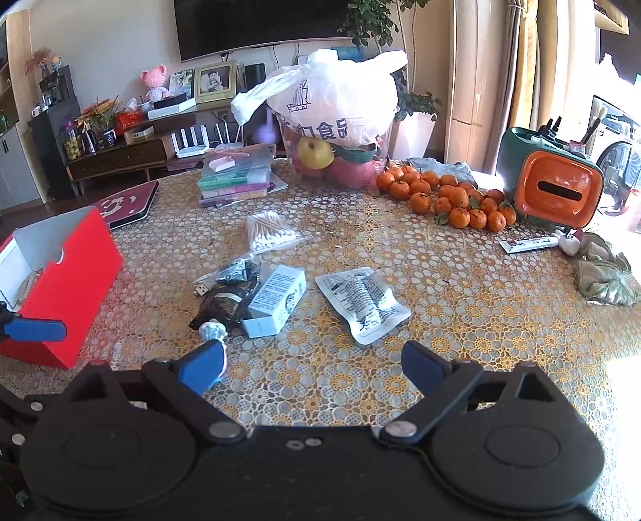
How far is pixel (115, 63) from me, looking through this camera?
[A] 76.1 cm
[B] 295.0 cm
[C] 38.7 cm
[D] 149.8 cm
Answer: [D]
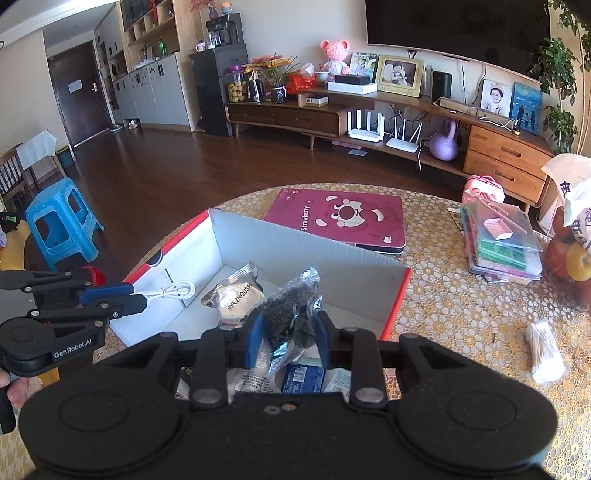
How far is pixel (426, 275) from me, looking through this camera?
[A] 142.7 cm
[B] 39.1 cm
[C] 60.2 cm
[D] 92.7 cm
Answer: [B]
